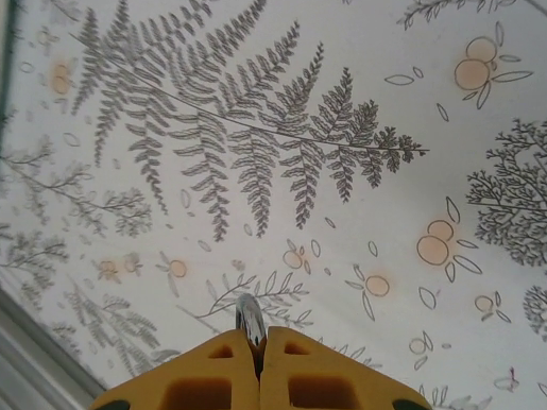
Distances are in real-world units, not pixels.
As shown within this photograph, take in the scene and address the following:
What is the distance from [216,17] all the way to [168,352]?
0.505 feet

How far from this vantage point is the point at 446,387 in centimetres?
15.6

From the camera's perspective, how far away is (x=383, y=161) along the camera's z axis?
15.0 centimetres

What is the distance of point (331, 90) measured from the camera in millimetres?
153

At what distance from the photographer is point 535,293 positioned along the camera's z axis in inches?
5.52

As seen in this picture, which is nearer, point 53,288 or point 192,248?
point 192,248

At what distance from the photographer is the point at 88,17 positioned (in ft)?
0.609

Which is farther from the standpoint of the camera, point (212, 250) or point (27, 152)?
point (27, 152)

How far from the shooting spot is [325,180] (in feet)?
0.523

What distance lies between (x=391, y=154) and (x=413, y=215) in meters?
0.023

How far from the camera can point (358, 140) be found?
15.2cm

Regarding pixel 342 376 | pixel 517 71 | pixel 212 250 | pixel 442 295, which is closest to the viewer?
pixel 342 376

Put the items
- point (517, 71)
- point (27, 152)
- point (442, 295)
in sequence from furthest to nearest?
point (27, 152), point (442, 295), point (517, 71)

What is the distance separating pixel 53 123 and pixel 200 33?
0.306 ft

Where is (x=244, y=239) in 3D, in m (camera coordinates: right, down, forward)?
(-0.012, 0.014, 0.176)

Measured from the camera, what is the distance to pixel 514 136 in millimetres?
135

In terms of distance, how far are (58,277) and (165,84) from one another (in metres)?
0.123

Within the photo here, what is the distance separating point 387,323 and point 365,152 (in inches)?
2.56

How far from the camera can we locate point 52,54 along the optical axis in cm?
19.7

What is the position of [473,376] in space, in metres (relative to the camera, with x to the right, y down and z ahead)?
(0.071, 0.061, 0.152)

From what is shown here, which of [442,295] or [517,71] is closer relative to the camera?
[517,71]

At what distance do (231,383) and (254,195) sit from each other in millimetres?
106

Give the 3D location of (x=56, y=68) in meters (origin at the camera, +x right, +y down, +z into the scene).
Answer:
(-0.106, -0.067, 0.198)
